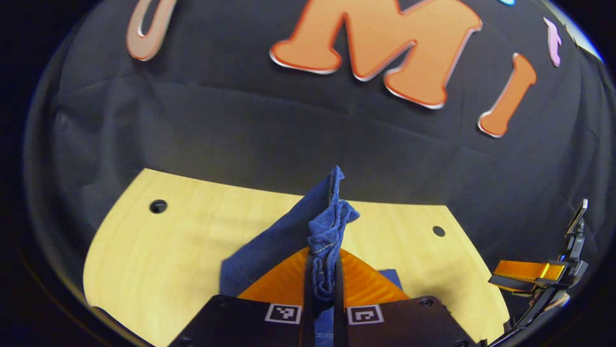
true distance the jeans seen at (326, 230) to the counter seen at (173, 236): 40.7 centimetres
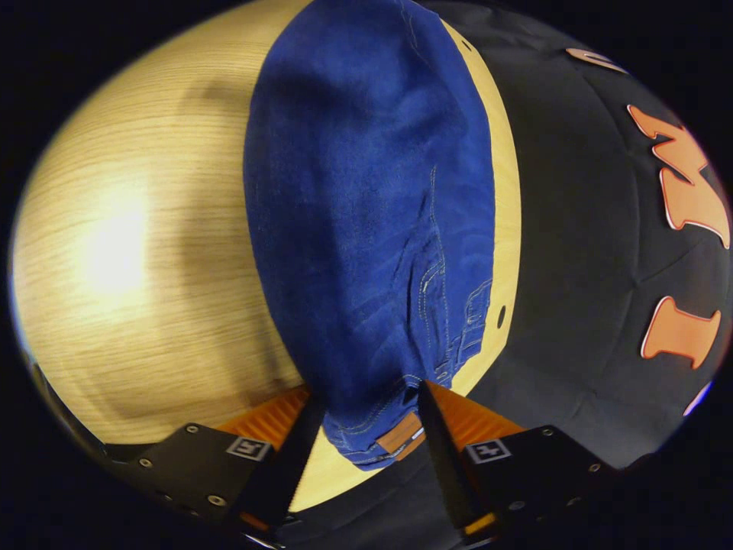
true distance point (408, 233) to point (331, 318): 8.2 centimetres
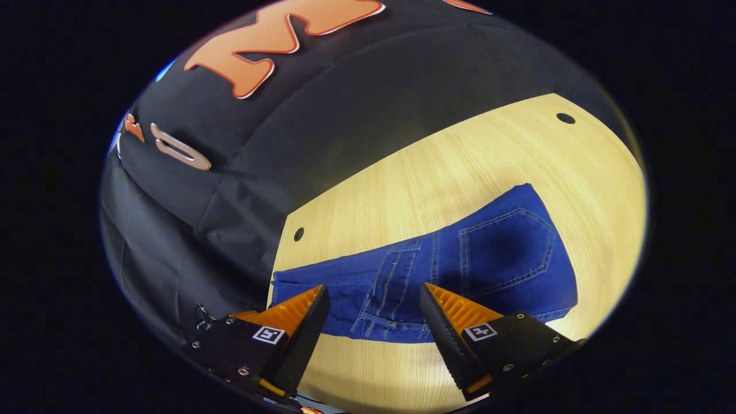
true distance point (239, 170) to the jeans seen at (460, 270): 59.8 centimetres
